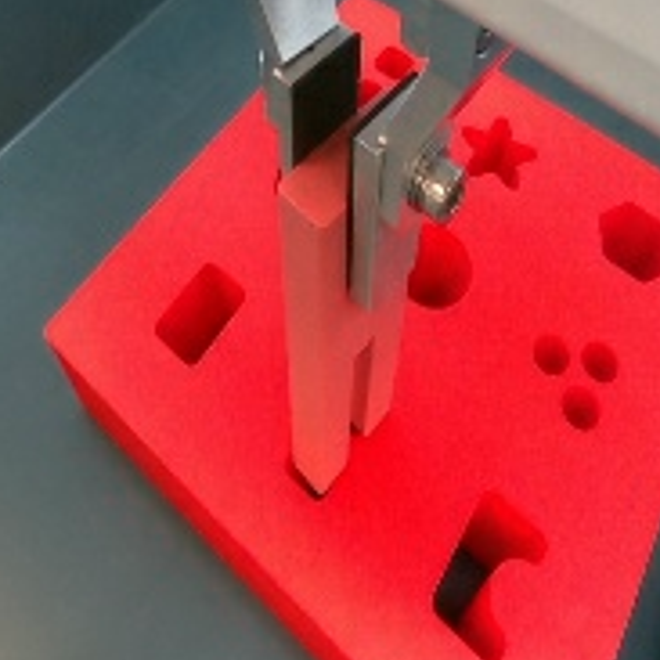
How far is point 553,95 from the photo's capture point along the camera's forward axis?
1.231 feet

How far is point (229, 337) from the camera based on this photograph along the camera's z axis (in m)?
0.230

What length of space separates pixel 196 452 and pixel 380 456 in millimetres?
69

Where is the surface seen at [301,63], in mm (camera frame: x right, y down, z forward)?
(-6, -44, 124)

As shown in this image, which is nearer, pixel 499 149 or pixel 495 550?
pixel 495 550

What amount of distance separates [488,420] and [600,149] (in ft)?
0.436

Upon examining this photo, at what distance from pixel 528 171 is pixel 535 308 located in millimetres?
61

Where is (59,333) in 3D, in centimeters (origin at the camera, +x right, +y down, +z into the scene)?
(-11.1, 0.1, 22.8)

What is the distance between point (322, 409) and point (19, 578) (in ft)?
0.525

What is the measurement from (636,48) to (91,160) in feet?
1.093

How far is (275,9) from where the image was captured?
11.9 cm

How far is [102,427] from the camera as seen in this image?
266 mm

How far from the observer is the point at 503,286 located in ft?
0.801

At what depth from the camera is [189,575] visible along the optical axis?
23.8 centimetres

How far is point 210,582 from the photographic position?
237 millimetres

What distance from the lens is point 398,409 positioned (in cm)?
21.8

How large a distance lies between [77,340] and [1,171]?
0.163 meters

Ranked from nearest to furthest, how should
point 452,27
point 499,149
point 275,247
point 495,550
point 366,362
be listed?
point 452,27, point 366,362, point 495,550, point 275,247, point 499,149

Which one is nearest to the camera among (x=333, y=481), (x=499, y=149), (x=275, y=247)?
(x=333, y=481)

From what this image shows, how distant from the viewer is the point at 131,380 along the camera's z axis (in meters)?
0.220

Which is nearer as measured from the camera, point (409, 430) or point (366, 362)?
point (366, 362)

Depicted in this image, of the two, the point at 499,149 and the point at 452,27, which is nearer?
the point at 452,27

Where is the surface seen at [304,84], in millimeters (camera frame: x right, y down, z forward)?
(-6, -40, 124)
